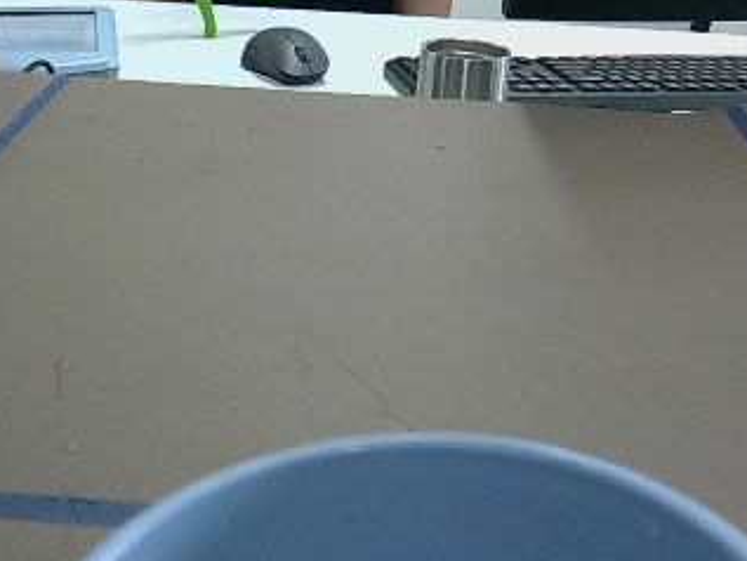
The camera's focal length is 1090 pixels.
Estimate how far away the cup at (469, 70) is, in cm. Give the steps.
Actual span ~ 5.6 cm
Edge pixels: (417, 66), (507, 73)
Apparent span = sqrt((507 - 417)**2 + (73 - 66)**2) = 90 px
Distance from the camera = focal length * actual span / apparent span = 1090 * 5.6 / 90 = 67.8 cm
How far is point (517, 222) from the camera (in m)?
0.488
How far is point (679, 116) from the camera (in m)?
0.639
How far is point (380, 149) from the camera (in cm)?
57.0
